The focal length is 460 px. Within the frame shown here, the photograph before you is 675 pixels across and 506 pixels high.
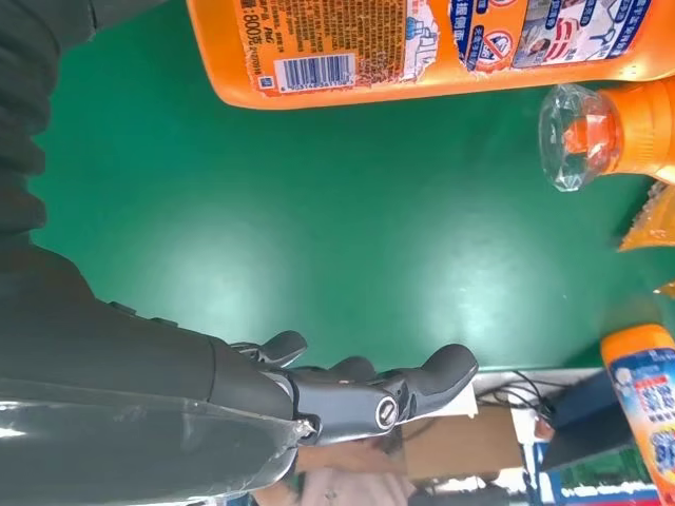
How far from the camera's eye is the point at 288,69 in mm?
190

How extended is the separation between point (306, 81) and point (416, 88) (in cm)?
5.0

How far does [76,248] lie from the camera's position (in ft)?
1.32

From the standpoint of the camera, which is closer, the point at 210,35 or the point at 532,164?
the point at 210,35

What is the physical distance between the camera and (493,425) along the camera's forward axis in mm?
796

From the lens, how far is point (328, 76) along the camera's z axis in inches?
7.67

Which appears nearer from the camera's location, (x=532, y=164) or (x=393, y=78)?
(x=393, y=78)

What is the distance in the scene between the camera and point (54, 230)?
384mm

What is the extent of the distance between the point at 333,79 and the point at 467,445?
0.77 meters

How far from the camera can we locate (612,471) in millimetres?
2241

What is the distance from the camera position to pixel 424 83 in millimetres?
204

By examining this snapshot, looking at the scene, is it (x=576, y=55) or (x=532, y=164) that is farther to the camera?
(x=532, y=164)

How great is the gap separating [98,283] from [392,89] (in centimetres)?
37.1

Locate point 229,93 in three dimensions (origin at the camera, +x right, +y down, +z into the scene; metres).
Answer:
(-0.047, -0.070, 0.200)

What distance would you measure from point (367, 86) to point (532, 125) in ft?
0.55

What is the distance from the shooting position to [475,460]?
0.79m

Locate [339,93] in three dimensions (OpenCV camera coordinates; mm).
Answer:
(1, -71, 203)
